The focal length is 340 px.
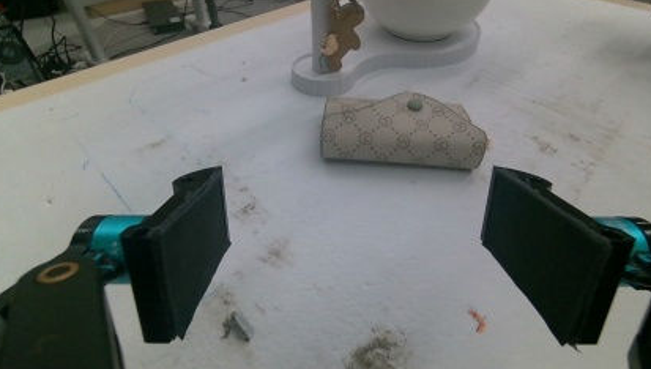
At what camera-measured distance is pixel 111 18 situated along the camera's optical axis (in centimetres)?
200.6

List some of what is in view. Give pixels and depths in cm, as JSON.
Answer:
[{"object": "short way ahead", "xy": [385, 262], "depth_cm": 19.0}]

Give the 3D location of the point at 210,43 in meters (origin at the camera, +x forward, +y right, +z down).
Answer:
(0.383, -0.130, -0.159)

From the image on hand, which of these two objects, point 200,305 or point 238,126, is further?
point 238,126

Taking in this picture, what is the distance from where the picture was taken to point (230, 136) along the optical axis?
0.265 m

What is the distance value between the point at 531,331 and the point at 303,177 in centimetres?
15.5

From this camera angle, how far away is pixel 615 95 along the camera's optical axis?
322 millimetres

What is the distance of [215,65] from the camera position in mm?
346

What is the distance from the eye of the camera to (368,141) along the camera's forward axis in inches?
8.98

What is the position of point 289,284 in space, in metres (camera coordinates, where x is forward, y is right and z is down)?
(0.180, -0.019, 0.053)

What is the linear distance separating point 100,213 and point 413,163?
0.205m

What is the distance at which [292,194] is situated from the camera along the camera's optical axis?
0.736 ft

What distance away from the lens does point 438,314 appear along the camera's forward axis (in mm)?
170

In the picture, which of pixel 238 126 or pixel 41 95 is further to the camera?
pixel 41 95

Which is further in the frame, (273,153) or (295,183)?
(273,153)

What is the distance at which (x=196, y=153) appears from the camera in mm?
251

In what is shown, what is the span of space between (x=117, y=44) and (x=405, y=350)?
83.50 inches

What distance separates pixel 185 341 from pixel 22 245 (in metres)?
0.119
